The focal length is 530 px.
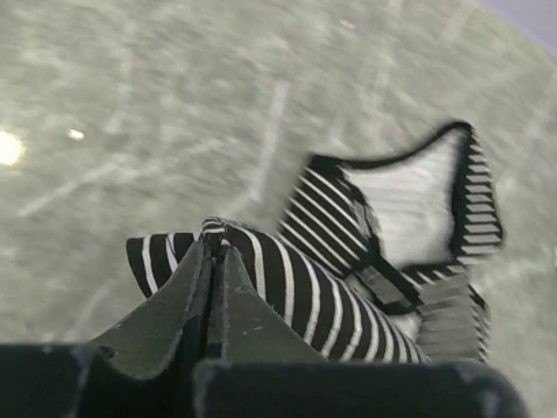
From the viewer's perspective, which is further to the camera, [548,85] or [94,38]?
[548,85]

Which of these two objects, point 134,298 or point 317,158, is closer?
point 134,298

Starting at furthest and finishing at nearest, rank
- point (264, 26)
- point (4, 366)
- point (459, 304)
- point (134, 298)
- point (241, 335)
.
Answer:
point (459, 304), point (264, 26), point (134, 298), point (241, 335), point (4, 366)

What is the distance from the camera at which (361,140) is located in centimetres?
47.7

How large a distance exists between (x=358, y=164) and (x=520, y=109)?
0.216 metres

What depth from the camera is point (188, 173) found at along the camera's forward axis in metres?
0.403

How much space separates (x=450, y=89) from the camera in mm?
524

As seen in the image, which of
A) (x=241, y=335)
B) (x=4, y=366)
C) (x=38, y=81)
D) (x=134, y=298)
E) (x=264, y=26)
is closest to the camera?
(x=4, y=366)

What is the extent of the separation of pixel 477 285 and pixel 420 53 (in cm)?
23.6

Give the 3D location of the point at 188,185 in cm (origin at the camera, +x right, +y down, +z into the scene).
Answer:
(-6.9, -1.8, 40.4)

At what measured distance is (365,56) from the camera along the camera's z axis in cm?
47.6

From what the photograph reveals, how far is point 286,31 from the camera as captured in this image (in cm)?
43.8

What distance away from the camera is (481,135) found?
1.789 feet

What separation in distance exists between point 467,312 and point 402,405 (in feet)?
1.640

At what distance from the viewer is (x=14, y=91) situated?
34.3 cm

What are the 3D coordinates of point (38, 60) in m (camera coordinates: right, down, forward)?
(-0.164, -0.101, 0.349)

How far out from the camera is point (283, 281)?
7.40 inches

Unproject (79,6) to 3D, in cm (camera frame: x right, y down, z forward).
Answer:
(-14.0, -14.3, 36.0)

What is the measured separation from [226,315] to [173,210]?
1.031ft

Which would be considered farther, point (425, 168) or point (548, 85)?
point (548, 85)

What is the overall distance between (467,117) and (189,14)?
295mm

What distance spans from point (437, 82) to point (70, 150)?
0.345 metres

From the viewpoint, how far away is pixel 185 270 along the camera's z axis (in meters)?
0.120
